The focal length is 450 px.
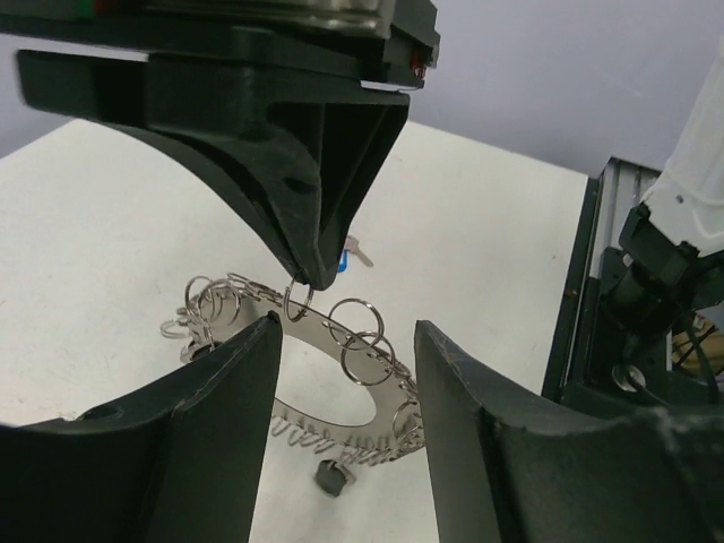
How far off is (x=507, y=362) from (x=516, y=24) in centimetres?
45.9

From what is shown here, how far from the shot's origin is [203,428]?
0.080 meters

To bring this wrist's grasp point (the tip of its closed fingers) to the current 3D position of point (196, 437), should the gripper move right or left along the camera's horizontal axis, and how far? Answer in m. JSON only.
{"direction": "left", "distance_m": 0.023}

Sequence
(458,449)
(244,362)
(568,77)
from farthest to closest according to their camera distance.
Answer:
(568,77)
(244,362)
(458,449)

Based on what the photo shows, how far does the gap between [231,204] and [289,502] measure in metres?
0.267

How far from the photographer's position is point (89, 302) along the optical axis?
432 mm

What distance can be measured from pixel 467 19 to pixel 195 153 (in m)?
0.628

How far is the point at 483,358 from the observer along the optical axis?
423 millimetres

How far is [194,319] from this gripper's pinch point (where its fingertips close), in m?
0.101

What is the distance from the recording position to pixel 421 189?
586 mm

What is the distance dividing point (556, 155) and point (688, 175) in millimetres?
407

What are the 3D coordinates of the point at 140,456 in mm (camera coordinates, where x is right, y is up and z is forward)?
(-29, -24, 58)

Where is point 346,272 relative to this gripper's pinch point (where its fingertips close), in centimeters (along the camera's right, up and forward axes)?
(-0.9, 2.2, 33.1)

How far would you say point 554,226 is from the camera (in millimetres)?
555

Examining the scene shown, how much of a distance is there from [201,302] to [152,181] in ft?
1.366

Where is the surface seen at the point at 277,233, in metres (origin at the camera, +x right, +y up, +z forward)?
(-0.027, 0.014, 0.148)

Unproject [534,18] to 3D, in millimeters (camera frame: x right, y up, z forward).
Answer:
(230, 338, 577)

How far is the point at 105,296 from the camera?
17.22 inches

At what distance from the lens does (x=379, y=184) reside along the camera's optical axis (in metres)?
0.585

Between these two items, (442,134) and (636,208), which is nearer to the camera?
(636,208)

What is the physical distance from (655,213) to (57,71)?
0.388 m

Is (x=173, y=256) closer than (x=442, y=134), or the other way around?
(x=173, y=256)

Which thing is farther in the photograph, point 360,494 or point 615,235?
point 615,235

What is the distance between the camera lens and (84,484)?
0.169 ft

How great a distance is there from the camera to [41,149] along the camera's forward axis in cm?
58.4

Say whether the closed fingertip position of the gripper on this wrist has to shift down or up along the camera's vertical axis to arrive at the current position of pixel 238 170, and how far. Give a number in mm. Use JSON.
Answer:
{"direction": "up", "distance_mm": 46}

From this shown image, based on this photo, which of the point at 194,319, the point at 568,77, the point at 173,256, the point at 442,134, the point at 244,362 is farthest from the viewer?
the point at 442,134
